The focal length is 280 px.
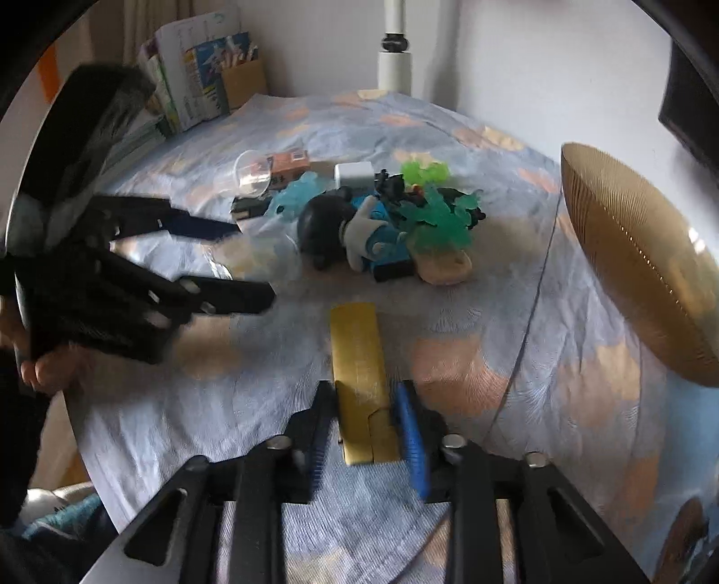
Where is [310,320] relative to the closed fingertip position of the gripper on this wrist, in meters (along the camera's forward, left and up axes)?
(0.020, 0.029, 0.035)

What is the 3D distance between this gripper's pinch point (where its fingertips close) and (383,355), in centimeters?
2.2

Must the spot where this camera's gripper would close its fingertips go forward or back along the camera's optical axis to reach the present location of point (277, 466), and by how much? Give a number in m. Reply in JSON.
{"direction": "back", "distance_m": 0.060}

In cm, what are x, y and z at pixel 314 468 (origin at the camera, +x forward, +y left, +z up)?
(7.3, 1.4, -4.5)

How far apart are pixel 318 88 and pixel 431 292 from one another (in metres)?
0.531

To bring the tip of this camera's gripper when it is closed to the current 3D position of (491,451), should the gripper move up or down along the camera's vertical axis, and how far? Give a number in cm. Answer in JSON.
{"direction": "down", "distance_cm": 2.5}

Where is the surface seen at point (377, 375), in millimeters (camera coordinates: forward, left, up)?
(120, -7, -25)

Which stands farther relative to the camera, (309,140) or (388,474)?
(309,140)

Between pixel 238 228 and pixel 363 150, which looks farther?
pixel 363 150

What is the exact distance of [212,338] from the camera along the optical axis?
0.473 ft

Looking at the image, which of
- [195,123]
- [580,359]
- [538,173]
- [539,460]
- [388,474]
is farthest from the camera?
[195,123]

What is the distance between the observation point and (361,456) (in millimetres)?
102

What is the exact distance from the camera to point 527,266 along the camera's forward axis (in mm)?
169

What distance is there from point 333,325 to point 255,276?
2.50 inches

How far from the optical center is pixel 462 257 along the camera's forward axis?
6.03 inches

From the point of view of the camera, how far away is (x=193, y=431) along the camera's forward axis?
114mm

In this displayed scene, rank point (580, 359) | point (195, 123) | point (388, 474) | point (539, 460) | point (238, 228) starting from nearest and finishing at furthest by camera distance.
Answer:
point (539, 460) → point (388, 474) → point (580, 359) → point (238, 228) → point (195, 123)

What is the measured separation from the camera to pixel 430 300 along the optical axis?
15.4 centimetres

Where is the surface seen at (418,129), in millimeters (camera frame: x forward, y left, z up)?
(274, -68, 229)

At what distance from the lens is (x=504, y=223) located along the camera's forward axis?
0.194 meters

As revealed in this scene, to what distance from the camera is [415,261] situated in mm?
155

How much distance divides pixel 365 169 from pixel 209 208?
0.150 m

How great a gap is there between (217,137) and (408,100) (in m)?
0.314

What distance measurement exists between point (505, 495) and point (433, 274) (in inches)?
4.66

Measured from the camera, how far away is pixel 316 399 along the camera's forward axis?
0.103 meters

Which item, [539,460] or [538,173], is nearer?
[539,460]

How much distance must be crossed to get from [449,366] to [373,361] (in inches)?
1.57
